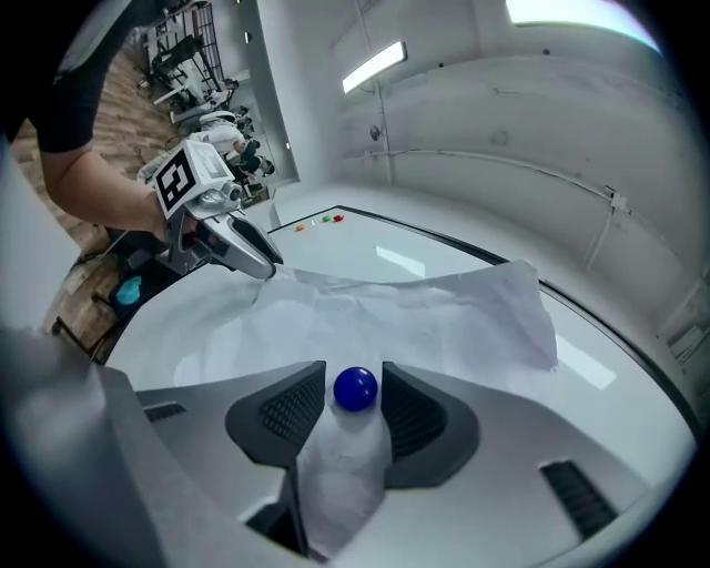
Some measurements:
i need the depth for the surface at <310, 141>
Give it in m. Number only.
2.577
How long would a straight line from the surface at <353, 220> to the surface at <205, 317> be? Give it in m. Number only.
0.380
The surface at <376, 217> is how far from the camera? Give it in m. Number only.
0.394
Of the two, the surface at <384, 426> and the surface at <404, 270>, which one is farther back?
surface at <404, 270>
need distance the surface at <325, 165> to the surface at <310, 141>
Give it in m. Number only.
0.570
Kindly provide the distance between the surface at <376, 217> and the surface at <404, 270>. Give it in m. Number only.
0.232
